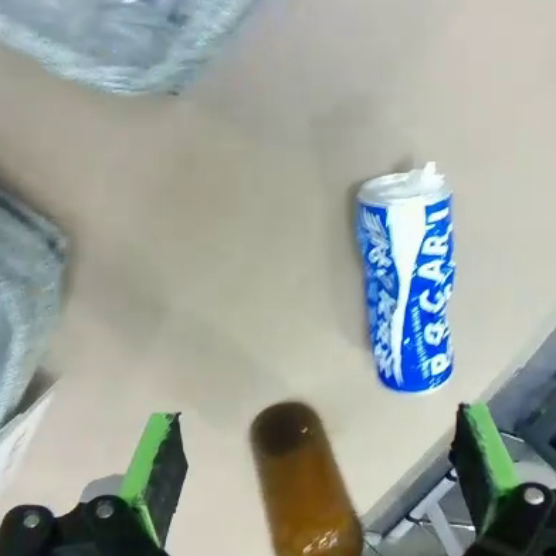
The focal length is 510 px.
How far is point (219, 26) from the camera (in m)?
0.141
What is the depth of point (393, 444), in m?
0.386
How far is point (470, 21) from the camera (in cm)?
26.5
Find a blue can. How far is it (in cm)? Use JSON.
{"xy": [404, 229], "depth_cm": 25.7}
